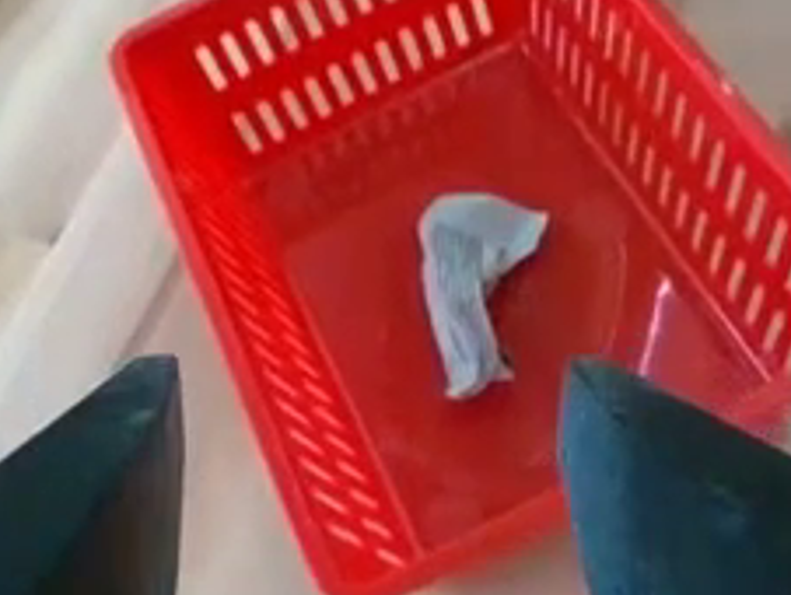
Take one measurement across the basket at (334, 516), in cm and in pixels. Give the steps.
Actual size ~ 11.2 cm
Opposite edges: (219, 340), (727, 81)
Apparent size = sqrt((727 - 219)**2 + (340 - 81)**2) = 570 px
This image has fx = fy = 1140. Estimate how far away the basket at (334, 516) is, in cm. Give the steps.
Depth = focal length * actual size / apparent size = 1140 * 11.2 / 570 = 22.4 cm
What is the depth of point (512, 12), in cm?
30.1
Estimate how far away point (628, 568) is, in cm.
9.0
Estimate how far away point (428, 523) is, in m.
0.248
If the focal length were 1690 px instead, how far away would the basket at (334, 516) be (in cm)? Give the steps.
Depth = focal length * actual size / apparent size = 1690 * 11.2 / 570 = 33.2 cm
